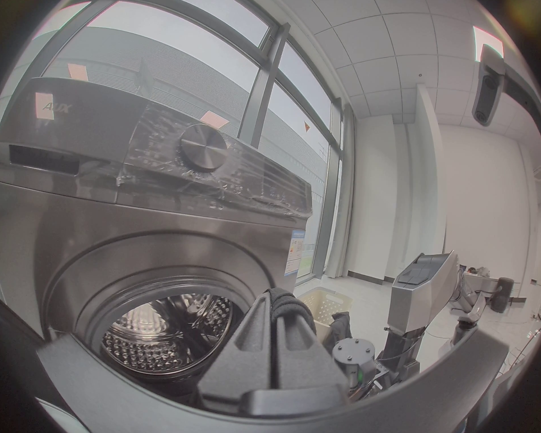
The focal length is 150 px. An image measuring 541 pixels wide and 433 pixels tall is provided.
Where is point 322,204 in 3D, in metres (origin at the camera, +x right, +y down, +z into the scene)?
(0.731, -0.164, 2.009)

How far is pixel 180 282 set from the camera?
16.6 cm

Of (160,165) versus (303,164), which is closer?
(160,165)

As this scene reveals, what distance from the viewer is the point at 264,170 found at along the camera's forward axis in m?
0.247

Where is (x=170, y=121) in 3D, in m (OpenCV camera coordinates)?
(-0.114, -0.109, 0.130)

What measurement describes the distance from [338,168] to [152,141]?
2.206 metres

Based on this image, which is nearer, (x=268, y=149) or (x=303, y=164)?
(x=268, y=149)

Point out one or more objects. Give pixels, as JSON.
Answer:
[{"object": "black cloth", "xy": [287, 303]}]

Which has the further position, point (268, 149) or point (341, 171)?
point (341, 171)

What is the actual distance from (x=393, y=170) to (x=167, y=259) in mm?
2643

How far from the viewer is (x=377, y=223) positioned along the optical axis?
187.4 centimetres

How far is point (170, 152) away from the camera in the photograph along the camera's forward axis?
5.18 inches

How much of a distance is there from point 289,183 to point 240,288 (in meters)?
0.225

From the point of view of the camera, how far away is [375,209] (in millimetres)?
1894

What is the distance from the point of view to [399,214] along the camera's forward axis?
5.743 feet

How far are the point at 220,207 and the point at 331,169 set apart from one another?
6.965 ft

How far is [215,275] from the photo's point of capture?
0.686 ft

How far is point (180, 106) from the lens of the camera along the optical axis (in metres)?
0.620
